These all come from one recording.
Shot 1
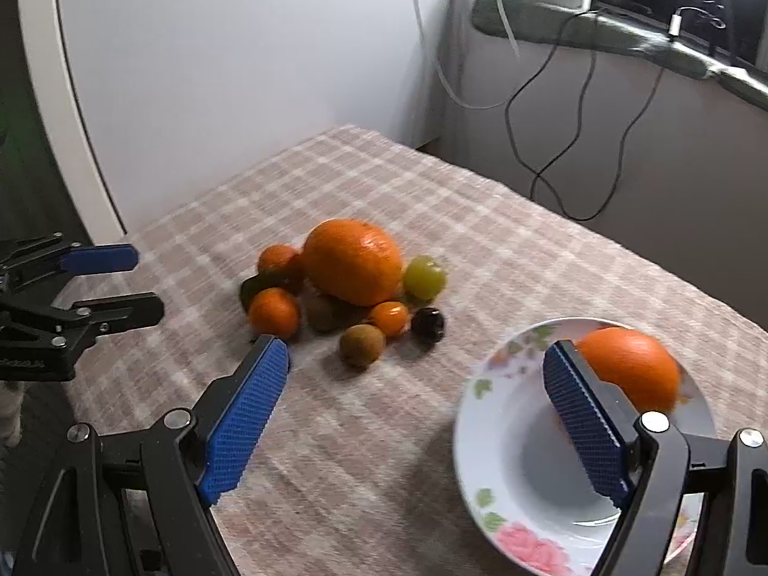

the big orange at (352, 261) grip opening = 7.3 cm
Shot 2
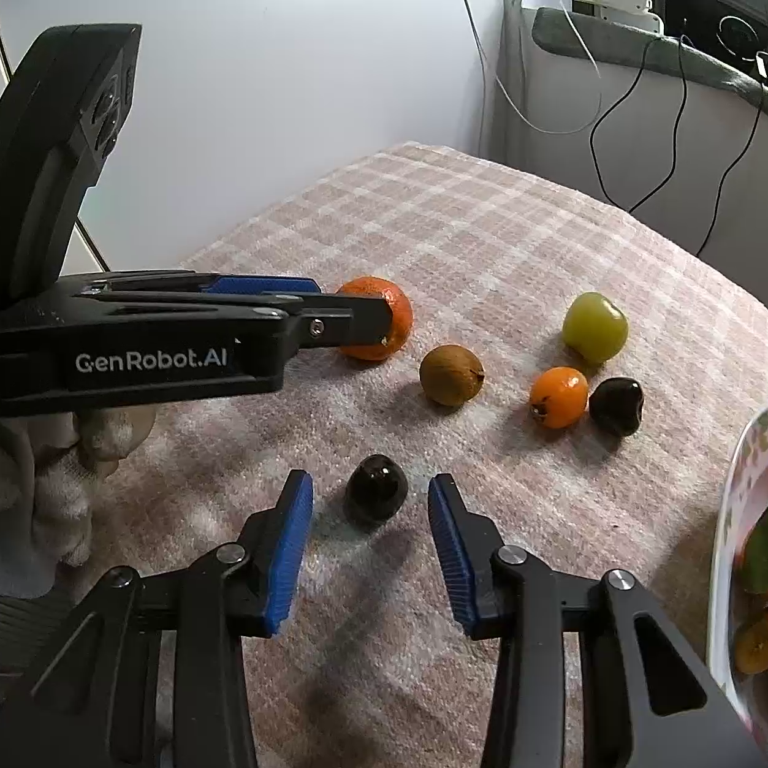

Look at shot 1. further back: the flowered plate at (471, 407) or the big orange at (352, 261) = the big orange
